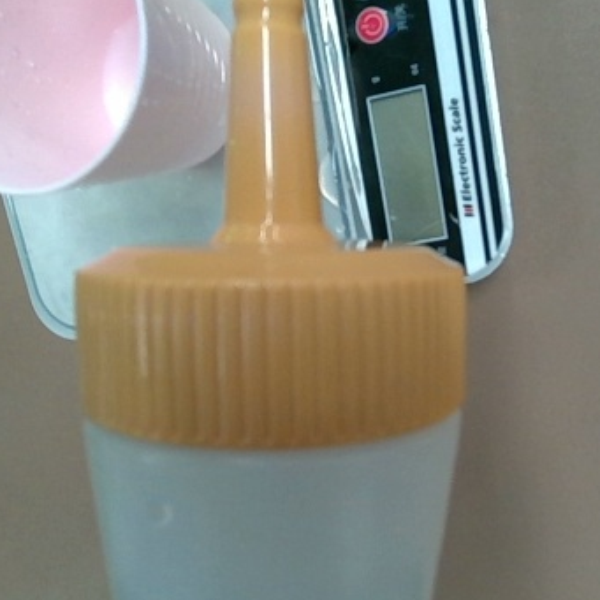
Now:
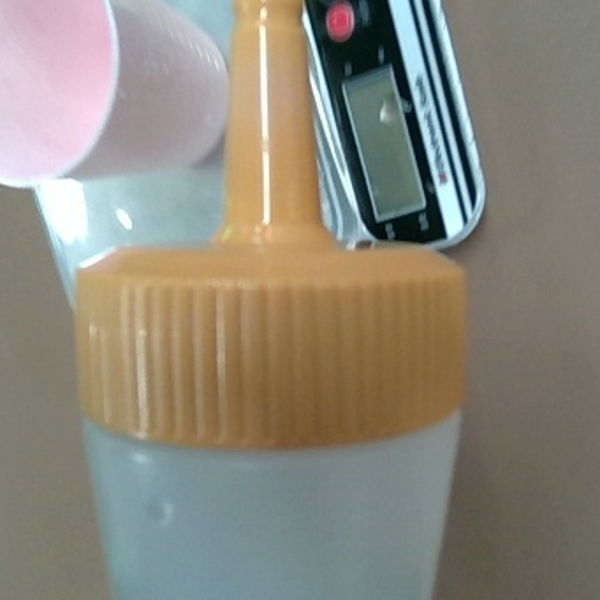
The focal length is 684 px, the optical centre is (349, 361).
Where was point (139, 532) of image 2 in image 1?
on the gripper
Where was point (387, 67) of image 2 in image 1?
[420, 85]
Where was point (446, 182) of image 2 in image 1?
[471, 214]
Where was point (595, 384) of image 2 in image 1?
[599, 436]
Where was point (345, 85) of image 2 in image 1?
[371, 99]
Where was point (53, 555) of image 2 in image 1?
out of view
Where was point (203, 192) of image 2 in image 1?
[199, 197]
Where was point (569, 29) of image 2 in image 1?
out of view
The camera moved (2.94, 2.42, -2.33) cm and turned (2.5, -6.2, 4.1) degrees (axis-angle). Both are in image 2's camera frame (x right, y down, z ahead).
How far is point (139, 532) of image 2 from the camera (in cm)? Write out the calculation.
Match in image 1: it moves with the camera, so can't triangulate
Estimated depth ≈ 8.2 cm
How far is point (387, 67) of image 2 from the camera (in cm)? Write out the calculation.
Match in image 1: (420, 85)
Lens distortion: small
Corrected for the turn = (420, 85) rotated by (-2.5, 6.2, -4.1) degrees = (475, 108)
Disparity in x = 475 - 387 = 88 px
Pixels from centre = 475 - 349 = 126 px
Depth = (focal length × move right - pixels from centre × move ahead) / disparity = (684 × 2.94 - 126 × (-2.33)) / 88 = (2010.96 - (-293.58)) / 88 = 2304.54 / 88 = 26.2 cm
